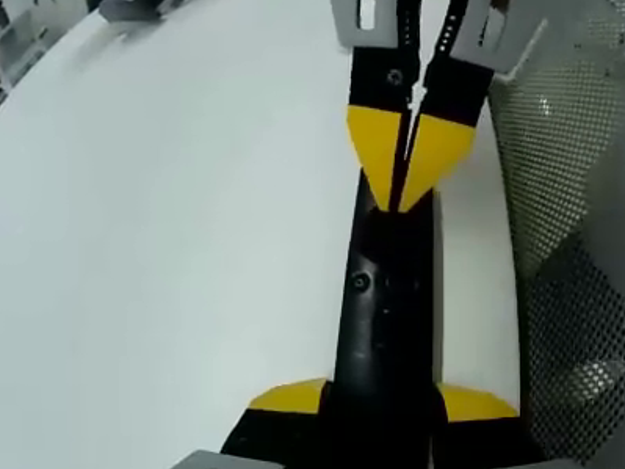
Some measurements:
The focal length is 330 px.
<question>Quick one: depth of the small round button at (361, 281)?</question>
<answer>That's 146mm.</answer>
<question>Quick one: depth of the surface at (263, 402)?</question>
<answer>That's 95mm.</answer>
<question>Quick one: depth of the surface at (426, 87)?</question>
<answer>That's 112mm.</answer>
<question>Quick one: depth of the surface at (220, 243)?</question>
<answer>That's 183mm.</answer>
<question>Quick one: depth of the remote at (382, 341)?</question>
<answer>That's 132mm.</answer>
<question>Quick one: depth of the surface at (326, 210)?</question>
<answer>That's 180mm.</answer>
